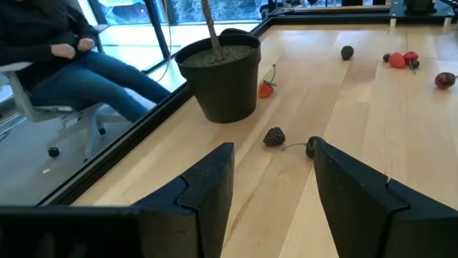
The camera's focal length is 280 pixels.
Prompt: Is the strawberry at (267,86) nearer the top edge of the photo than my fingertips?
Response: Yes.

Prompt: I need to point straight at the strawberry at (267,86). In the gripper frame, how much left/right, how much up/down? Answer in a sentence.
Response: In the gripper's frame, pointing the fingers straight at the strawberry at (267,86) calls for a shift of 1.4 centimetres right and 6.2 centimetres down.

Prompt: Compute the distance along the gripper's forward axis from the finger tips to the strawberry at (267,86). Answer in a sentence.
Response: Moving straight along its axis, the tool tip reaches the level of the strawberry at (267,86) after 32.6 centimetres.

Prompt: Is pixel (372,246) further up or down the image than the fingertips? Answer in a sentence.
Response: In the image, pixel (372,246) appears further down.

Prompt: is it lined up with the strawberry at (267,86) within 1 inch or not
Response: no

